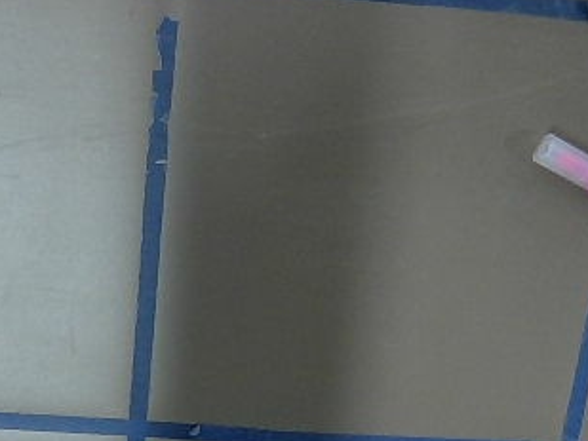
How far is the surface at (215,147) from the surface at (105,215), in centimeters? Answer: ~6.6 cm
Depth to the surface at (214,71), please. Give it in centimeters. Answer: ~43.0 cm
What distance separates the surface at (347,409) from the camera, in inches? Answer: ~19.1 in
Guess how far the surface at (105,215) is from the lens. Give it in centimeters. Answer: ~43.9 cm
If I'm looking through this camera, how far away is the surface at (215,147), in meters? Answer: ~0.439 m
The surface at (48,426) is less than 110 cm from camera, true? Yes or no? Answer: Yes
